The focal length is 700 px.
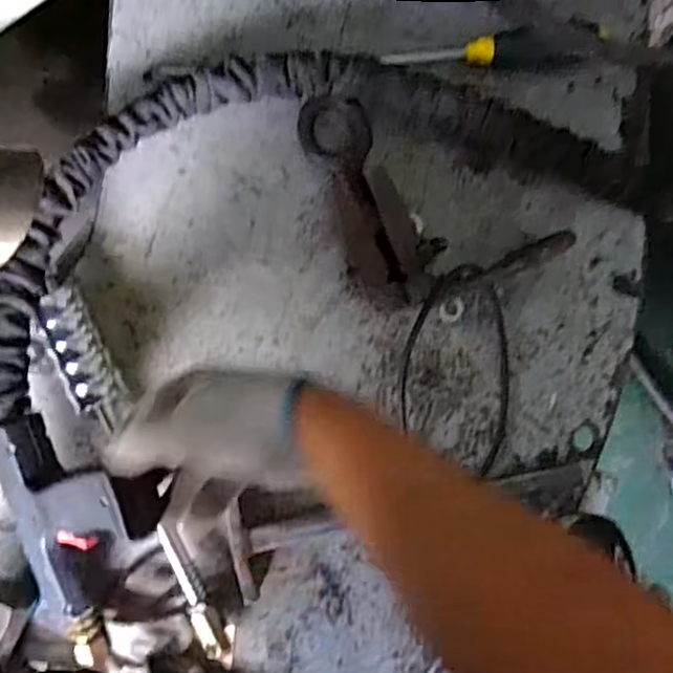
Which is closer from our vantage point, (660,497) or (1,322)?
(1,322)

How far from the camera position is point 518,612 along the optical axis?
1.018 feet

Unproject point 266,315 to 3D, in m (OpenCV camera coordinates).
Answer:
(-0.061, -0.019, 0.617)

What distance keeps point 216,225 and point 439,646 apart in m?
0.399

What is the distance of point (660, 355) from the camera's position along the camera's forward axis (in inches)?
50.35

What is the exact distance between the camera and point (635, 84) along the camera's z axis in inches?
25.77

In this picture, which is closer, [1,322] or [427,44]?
[1,322]

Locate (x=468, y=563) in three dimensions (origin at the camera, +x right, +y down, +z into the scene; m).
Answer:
(0.062, 0.107, 0.330)

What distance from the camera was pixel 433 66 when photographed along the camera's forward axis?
0.638 metres

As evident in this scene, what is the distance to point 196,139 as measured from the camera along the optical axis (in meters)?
0.611

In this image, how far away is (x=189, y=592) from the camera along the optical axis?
0.578 meters

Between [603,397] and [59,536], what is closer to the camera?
[59,536]

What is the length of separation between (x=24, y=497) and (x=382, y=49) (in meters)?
0.484

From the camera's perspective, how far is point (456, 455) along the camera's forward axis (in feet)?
2.052

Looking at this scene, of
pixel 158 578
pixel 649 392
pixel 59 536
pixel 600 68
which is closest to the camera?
pixel 59 536

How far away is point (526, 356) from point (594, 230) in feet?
0.434

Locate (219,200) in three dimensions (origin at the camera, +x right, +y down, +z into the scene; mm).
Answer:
(-102, -119, 615)

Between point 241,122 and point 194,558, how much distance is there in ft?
1.229

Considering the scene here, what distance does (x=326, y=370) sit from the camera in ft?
2.019

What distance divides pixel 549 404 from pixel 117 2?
1.715 feet

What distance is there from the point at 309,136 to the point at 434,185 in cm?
12.0

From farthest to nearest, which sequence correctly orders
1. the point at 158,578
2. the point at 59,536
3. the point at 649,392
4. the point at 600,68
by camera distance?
the point at 649,392
the point at 600,68
the point at 158,578
the point at 59,536

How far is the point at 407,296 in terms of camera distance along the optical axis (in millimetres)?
583
